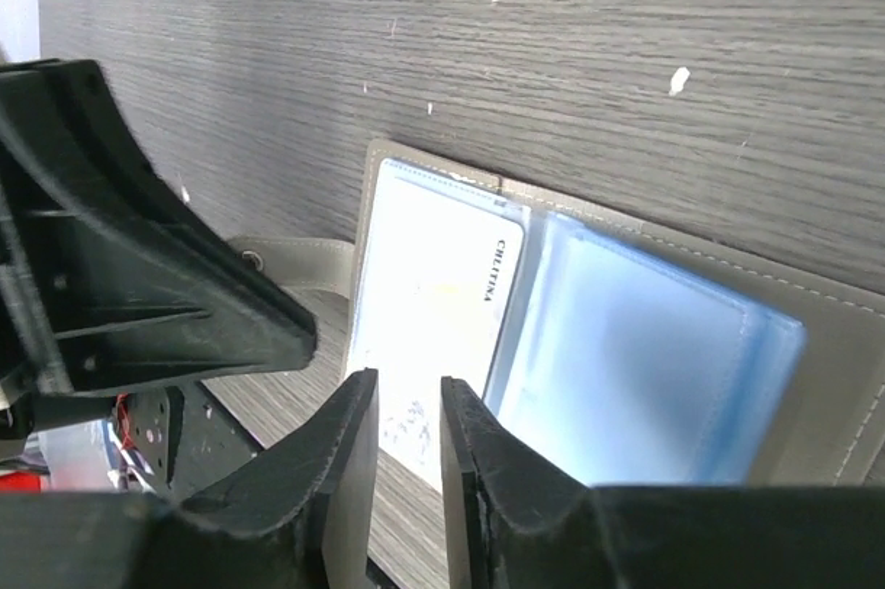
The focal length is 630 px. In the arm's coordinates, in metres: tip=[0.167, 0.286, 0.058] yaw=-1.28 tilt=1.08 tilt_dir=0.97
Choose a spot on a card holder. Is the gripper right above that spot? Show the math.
Card holder: at (866, 348)
Where the gripper would land: (505, 369)
Error right in the image ≈ 0.081 m
Error up in the image ≈ 0.015 m
Image right, in the arm's axes = (cos(yaw), sin(yaw)) = (cos(-1.28), sin(-1.28)) = (0.287, -0.958)
Image up, in the arm's axes = (-sin(yaw), cos(yaw)) = (0.958, 0.287)
Move = error right × image right + error up × image up = 0.081 × (0.287, -0.958) + 0.015 × (0.958, 0.287) = (0.038, -0.073) m
New position = tip + move = (0.167, 0.286) + (0.038, -0.073) = (0.205, 0.213) m
Length of the move = √(0.038² + (-0.073)²) = 0.082 m
Lined up (within 0.02 m)? 0.082 ≥ 0.02, so no
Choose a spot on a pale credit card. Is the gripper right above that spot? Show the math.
Pale credit card: at (444, 250)
Where the gripper would land: (505, 369)
Error right in the image ≈ -0.023 m
Error up in the image ≈ 0.033 m
Image right, in the arm's axes = (cos(yaw), sin(yaw)) = (cos(-1.28), sin(-1.28)) = (0.287, -0.958)
Image up, in the arm's axes = (-sin(yaw), cos(yaw)) = (0.958, 0.287)
Move = error right × image right + error up × image up = -0.023 × (0.287, -0.958) + 0.033 × (0.958, 0.287) = (0.025, 0.032) m
New position = tip + move = (0.167, 0.286) + (0.025, 0.032) = (0.192, 0.318) m
Length of the move = √(0.025² + 0.032²) = 0.041 m
Lined up (within 0.02 m)? 0.041 ≥ 0.02, so no
